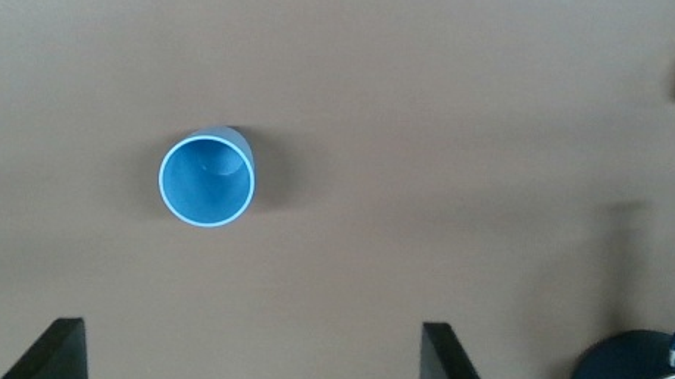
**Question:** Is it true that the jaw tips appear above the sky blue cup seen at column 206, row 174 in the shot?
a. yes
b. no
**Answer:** b

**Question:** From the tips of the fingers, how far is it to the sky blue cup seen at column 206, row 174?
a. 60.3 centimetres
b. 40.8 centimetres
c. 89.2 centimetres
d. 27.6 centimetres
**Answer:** b

